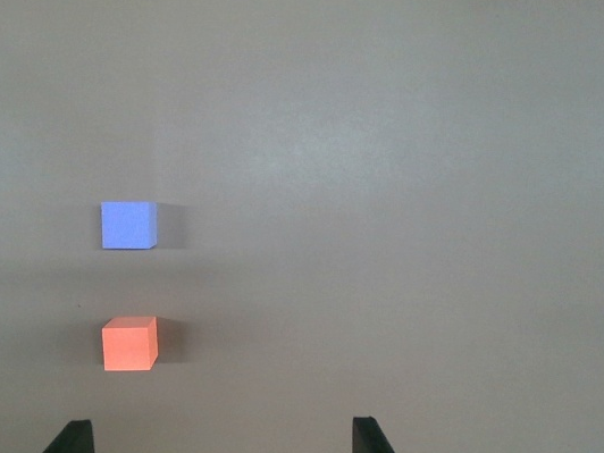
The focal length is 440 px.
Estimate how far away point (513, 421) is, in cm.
69.1
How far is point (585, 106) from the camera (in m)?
0.614
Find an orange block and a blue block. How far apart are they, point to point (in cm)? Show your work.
Orange block: pixel (129, 337), depth ≈ 58.8 cm
Blue block: pixel (127, 221), depth ≈ 57.1 cm
Difference in the image plane ≈ 15.3 cm
Depth difference = 58.8 − 57.1 = 1.7 cm
Total distance = √(difference in the image plane² + depth difference²) = √(15.3² + 1.7²) = 15.4 cm
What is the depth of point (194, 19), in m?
0.588
